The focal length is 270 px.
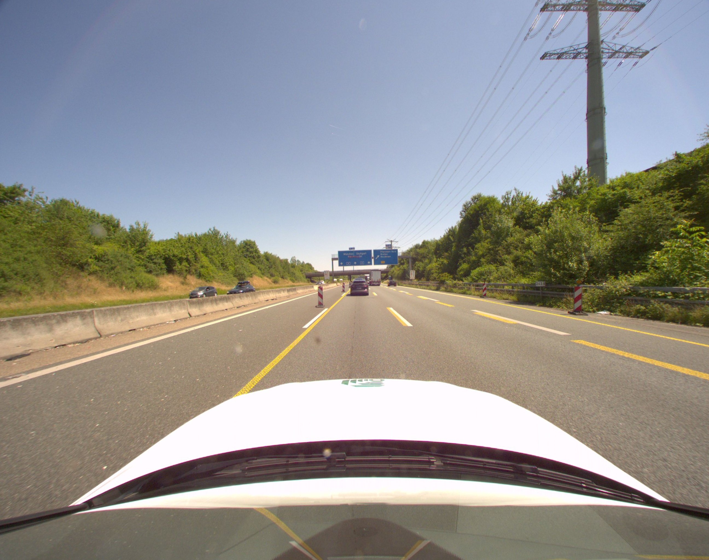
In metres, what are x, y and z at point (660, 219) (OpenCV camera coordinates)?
(15.03, -2.90, 13.22)

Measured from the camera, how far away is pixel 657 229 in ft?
45.0

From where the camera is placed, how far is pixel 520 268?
23.7m

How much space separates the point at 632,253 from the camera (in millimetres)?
14211

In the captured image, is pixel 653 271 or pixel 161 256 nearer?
pixel 653 271

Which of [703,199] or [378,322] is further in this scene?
[703,199]

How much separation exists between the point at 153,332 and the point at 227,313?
473cm

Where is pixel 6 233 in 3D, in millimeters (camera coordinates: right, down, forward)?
(-33462, -4222, 25144)

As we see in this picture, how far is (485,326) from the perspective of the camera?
8.34 metres

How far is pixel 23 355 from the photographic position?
18.7 feet

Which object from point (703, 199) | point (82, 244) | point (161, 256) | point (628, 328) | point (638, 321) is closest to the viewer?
point (628, 328)

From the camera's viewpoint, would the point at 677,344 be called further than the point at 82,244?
No

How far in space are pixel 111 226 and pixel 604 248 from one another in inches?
2484

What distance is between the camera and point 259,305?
1668 cm

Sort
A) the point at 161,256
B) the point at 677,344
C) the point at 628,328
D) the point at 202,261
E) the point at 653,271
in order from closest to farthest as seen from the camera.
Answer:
1. the point at 677,344
2. the point at 628,328
3. the point at 653,271
4. the point at 161,256
5. the point at 202,261

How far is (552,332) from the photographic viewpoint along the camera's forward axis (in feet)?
24.4

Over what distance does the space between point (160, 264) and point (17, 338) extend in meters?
45.1

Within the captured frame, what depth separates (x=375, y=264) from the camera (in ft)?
238

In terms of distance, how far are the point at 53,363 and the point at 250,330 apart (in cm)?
402

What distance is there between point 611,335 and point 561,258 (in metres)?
11.8

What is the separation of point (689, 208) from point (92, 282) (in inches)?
1991

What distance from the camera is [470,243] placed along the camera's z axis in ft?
141

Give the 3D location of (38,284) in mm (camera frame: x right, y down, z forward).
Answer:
(-30145, 529, 24961)
